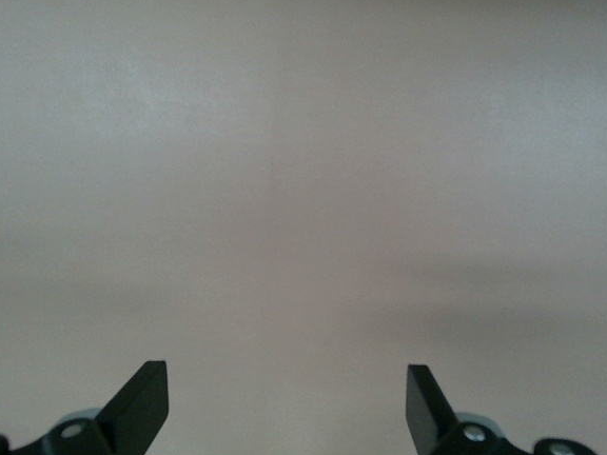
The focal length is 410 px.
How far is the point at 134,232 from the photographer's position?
58.6cm

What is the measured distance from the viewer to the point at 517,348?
592 millimetres

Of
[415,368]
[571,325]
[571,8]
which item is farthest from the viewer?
[571,325]

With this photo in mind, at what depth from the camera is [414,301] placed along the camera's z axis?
23.08 inches

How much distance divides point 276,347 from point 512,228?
14.99 inches

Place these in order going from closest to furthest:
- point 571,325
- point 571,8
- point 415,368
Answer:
1. point 415,368
2. point 571,8
3. point 571,325

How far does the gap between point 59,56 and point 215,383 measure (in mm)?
509

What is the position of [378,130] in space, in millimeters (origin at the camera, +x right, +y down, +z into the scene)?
(103, -133, 550)

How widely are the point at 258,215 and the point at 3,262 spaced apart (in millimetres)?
379

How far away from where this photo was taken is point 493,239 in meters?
0.568

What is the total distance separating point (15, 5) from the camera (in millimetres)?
545

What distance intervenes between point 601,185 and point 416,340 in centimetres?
33.9

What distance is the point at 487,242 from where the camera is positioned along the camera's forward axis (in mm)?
569

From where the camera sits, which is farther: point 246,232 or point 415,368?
point 246,232

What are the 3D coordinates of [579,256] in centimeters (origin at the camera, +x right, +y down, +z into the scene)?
(39.5, 4.2, 56.7)

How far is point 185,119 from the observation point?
1.833 ft

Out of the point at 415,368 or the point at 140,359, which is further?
the point at 140,359

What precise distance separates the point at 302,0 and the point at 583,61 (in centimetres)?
38.2

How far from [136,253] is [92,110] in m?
0.206

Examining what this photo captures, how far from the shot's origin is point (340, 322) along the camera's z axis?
59.5 cm

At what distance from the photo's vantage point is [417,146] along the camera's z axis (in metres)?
0.552

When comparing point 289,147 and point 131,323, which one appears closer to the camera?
point 289,147

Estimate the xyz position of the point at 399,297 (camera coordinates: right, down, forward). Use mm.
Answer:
(140, 101, 586)
